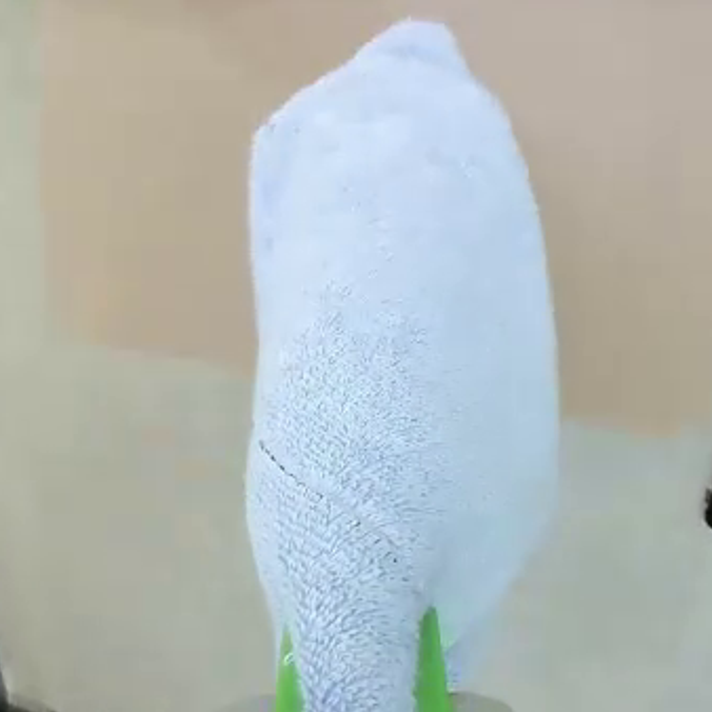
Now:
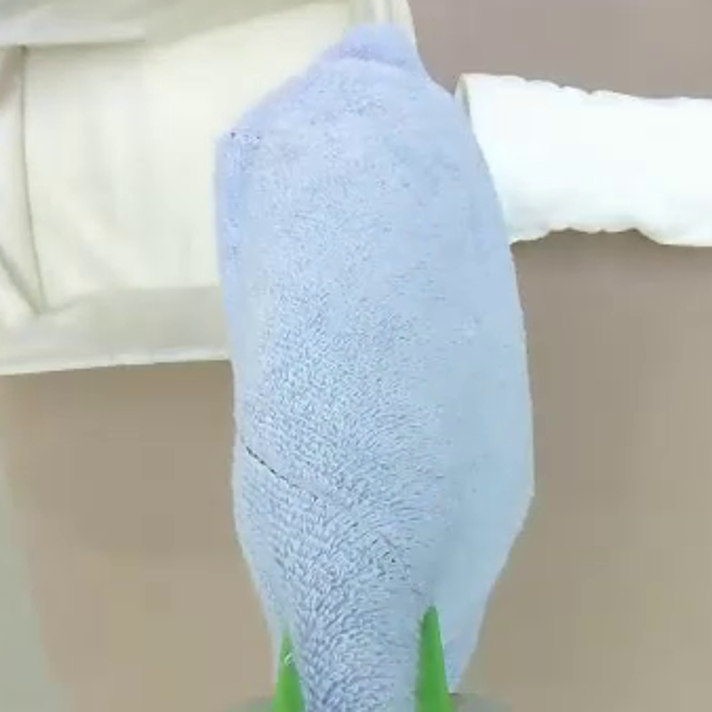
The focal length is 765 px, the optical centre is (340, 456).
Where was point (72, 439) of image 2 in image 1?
[100, 28]
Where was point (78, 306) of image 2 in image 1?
out of view
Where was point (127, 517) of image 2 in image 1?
[132, 97]
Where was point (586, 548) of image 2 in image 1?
[548, 158]
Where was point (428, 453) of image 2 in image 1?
moved
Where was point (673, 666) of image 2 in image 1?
[637, 317]
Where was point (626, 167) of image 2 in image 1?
out of view
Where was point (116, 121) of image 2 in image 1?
out of view
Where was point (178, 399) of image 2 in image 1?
out of view
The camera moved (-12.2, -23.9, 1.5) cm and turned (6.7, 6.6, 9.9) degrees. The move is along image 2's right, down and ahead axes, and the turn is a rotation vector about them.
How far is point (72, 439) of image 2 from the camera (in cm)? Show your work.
Match in image 1: (100, 28)
Lens distortion: too large to triangulate
Depth by eye ~ 54.7 cm
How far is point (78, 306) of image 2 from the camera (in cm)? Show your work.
Match in image 1: out of view, so can't triangulate
Depth by eye ~ 48.5 cm
